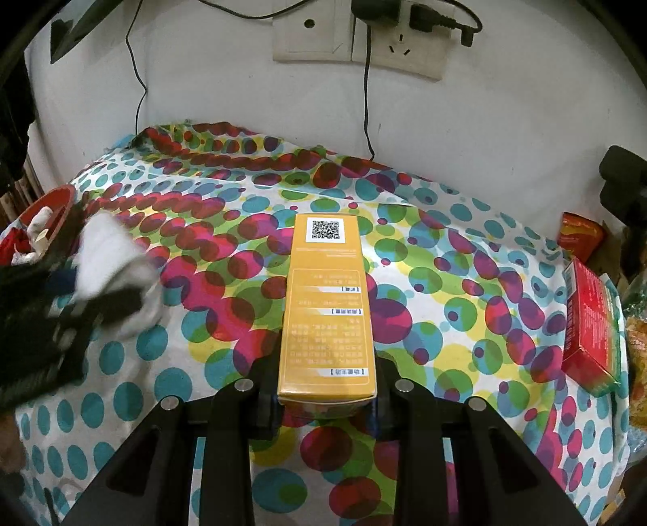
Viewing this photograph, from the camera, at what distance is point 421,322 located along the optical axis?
5.35 inches

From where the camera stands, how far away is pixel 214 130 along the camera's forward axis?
0.271 meters

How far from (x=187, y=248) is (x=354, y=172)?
15.7cm

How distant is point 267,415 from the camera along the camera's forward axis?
0.066 meters

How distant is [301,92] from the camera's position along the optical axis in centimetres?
21.0

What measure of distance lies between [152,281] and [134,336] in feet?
0.135

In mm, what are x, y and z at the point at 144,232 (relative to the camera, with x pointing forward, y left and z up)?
(180, 162, 38)

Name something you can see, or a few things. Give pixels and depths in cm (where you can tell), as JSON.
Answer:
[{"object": "red box", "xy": [590, 328]}, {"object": "cloth", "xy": [464, 283], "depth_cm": 15.5}, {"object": "yellow box", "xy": [327, 316], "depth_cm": 8.3}]

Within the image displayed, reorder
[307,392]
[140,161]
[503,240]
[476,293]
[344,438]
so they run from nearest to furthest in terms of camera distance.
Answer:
[307,392] < [344,438] < [476,293] < [503,240] < [140,161]

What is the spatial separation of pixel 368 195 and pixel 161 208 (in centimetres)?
19.9

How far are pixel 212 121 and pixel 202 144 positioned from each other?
0.119ft

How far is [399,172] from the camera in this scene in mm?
234

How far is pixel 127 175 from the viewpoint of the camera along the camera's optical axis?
0.244m

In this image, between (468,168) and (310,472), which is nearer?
(310,472)

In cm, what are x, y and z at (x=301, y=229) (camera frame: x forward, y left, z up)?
(10.9, 1.0, 2.0)

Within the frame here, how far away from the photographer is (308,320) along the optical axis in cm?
8.2

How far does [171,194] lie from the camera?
218 mm

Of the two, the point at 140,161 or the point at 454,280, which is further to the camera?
the point at 140,161
